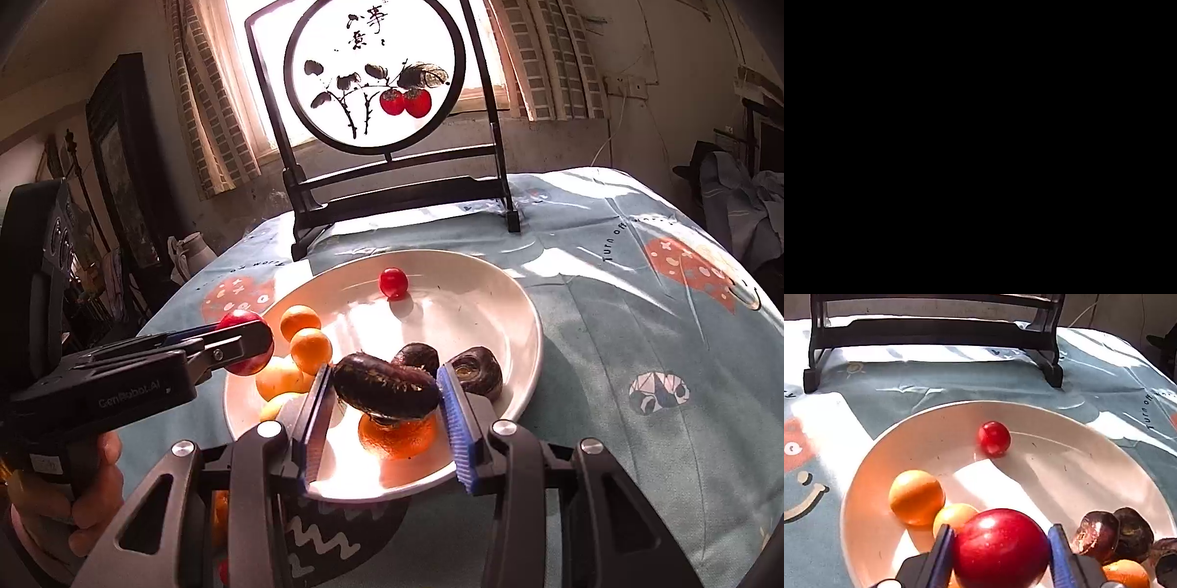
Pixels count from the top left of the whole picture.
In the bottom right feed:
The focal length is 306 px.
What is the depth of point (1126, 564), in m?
0.176
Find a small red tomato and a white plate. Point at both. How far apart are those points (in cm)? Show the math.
Small red tomato: pixel (993, 438), depth ~ 27.3 cm
White plate: pixel (1114, 457), depth ~ 28.8 cm
Offset across the image ~ 12.0 cm
Depth offset = 28.8 - 27.3 = 1.5 cm
Straight-line distance = sqrt(offset across the image**2 + depth offset**2) = sqrt(12.0**2 + 1.5**2) = 12.1 cm
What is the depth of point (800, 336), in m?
0.422
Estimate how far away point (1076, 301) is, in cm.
102.8
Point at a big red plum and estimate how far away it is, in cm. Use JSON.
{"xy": [1000, 553], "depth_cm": 10.3}
